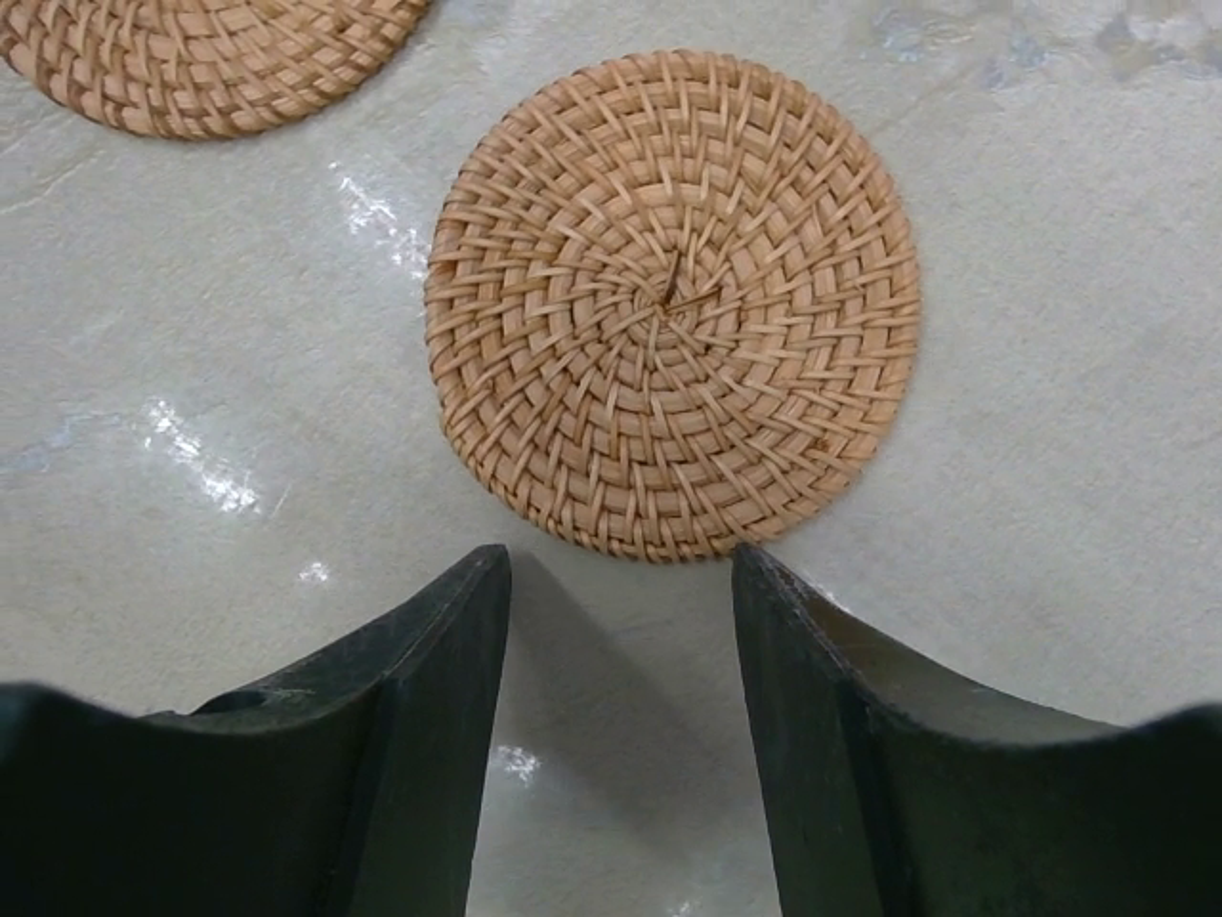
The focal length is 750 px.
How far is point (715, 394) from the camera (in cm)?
14.9
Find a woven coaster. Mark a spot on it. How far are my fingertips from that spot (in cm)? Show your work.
Where the fingertips would meet: at (619, 560), depth ≈ 14.9 cm
Woven coaster: at (673, 297), depth ≈ 14.8 cm
Ahead = object depth - fingertip depth = 14.8 - 14.9 = -0.1 cm
Right of the fingertips ≈ 1.1 cm
Down from the fingertips ≈ -5.2 cm
Distance = √(ahead² + right² + down²) = √((-0.1)² + 1.1² + (-5.2)²) = 5.3 cm
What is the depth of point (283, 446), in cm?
15.6
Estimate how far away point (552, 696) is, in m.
0.155
